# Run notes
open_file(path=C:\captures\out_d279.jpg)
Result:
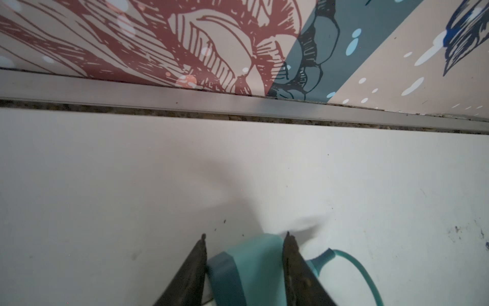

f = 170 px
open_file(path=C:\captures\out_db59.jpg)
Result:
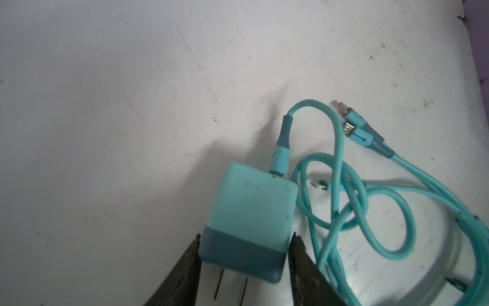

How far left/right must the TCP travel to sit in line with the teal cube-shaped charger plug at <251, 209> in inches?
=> Right: 0.2 in.
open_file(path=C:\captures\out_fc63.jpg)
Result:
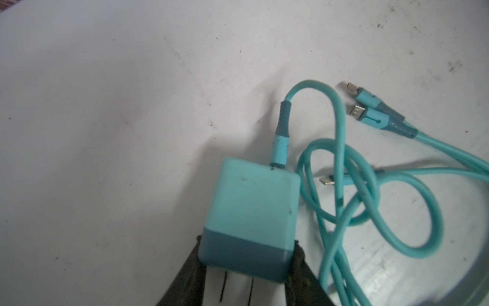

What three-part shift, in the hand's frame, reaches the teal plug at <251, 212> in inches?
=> Right: 0.2 in / up: 1.2 in / back: 0.2 in.
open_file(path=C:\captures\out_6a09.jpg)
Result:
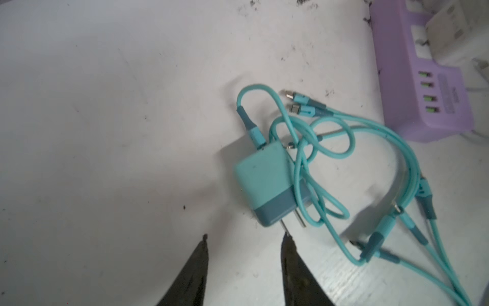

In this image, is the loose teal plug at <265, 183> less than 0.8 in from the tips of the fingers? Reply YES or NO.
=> NO.
